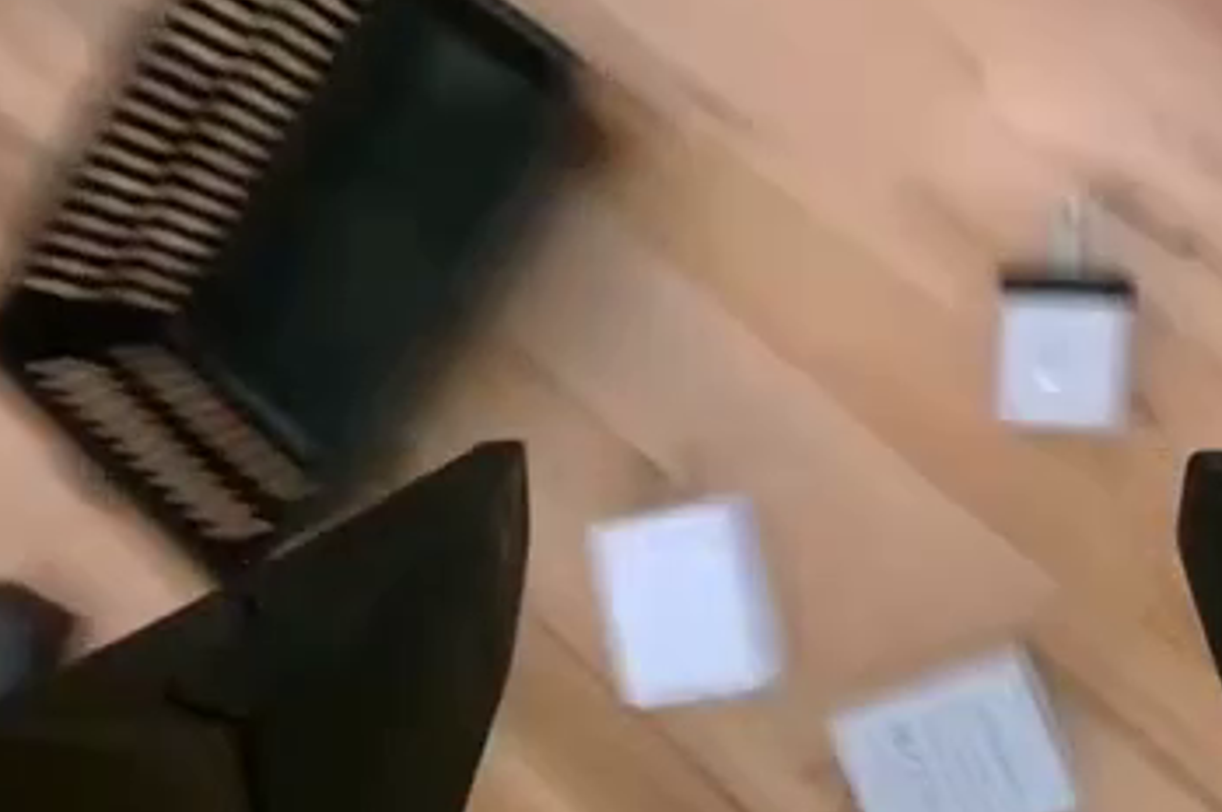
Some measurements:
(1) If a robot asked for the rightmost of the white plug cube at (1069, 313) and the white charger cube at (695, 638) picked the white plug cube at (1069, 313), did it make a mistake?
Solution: no
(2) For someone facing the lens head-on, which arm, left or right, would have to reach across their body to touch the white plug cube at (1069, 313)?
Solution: right
